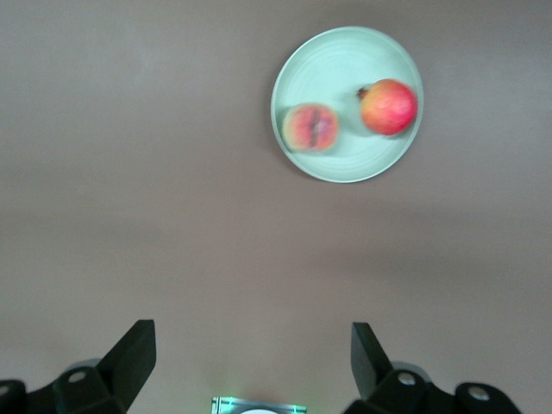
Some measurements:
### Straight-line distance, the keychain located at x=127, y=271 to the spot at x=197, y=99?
Keychain not visible

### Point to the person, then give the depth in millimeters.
Not in frame

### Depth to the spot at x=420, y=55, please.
503 mm

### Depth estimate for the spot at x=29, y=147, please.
555 mm

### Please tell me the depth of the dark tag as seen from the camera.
Not in frame

